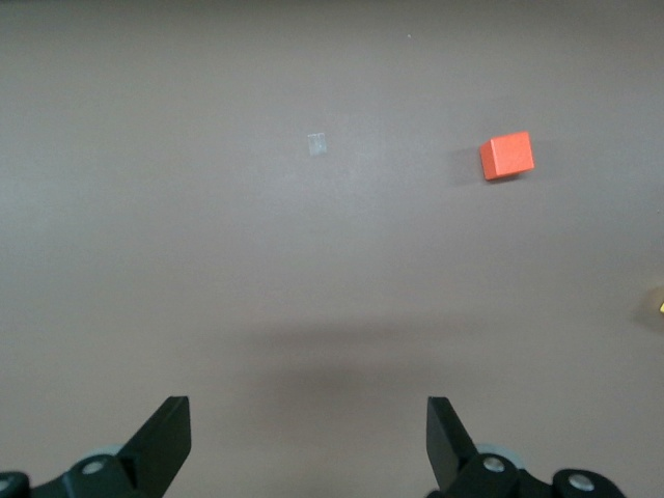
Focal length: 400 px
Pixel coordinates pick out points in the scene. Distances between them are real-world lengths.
Between the spot at (x=499, y=221) and the spot at (x=394, y=45), what's the distance? Tell me briefly.
=> About 28.8 cm apart.
How far is the spot at (x=3, y=270) from me, looking through this camera? Tell me briefly.
=> Depth: 59.8 cm.
From where this photo was taken, how far away is the spot at (x=394, y=45)? Tell me briefly.
=> Estimated at 55.9 cm.
